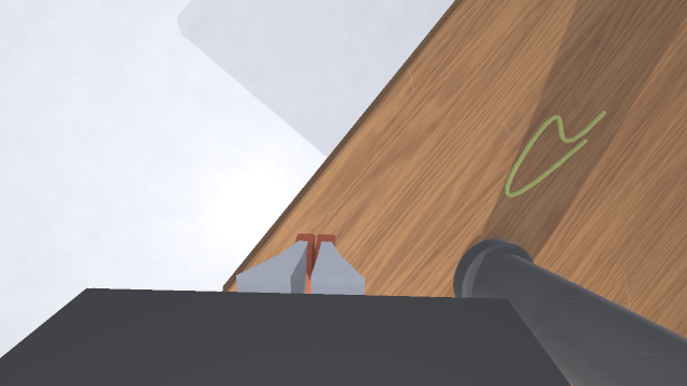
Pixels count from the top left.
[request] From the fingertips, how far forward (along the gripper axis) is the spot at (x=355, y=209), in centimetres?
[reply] Looks like 19.9 cm.
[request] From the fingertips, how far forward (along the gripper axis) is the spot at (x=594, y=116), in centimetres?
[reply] Looks like 27.9 cm.
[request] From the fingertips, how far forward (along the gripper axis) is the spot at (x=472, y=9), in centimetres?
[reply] Looks like 25.0 cm.
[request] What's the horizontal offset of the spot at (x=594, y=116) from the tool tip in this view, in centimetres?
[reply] I'd say 28.3 cm right.
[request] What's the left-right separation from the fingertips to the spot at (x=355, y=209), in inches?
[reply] 0.9 in right, more or less.
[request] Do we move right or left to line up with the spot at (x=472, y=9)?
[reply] Right, as far as I can tell.
